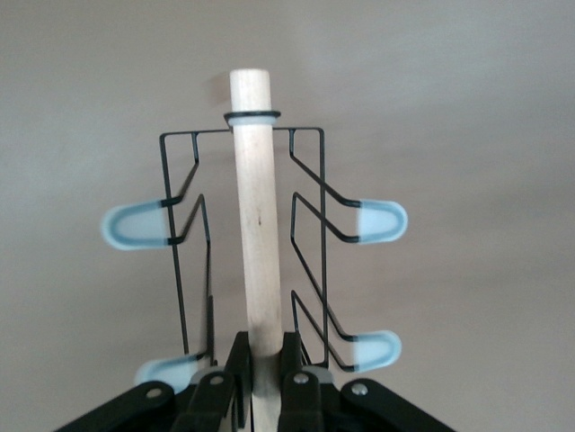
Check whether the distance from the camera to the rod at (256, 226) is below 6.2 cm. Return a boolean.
False

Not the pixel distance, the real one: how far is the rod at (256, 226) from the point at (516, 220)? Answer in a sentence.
They're about 41.1 cm apart.

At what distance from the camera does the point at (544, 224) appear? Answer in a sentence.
That's 42.0 cm.

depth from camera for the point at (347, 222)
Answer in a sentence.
The depth is 43.0 cm.

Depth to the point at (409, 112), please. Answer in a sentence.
It's about 39.6 cm away.

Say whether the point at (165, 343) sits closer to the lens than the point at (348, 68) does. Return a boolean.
False

